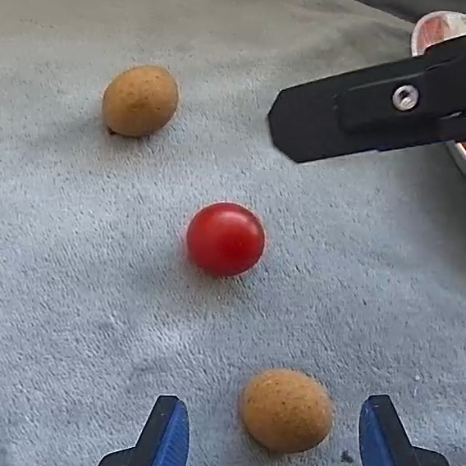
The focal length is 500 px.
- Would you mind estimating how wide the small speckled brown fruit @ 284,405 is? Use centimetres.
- 2.8 cm
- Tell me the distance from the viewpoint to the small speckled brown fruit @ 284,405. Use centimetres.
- 14.5 cm
